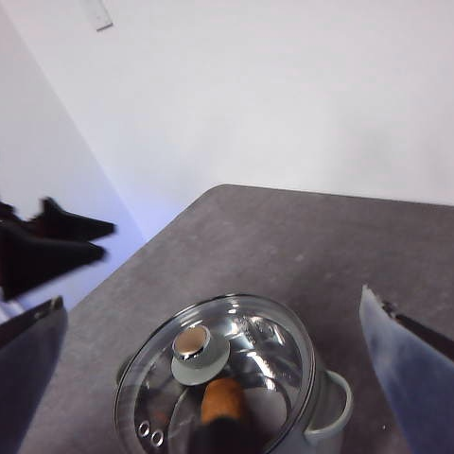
Straight-line range from the fingertips to the brown potato at pixel <224, 400>: 38.4cm.
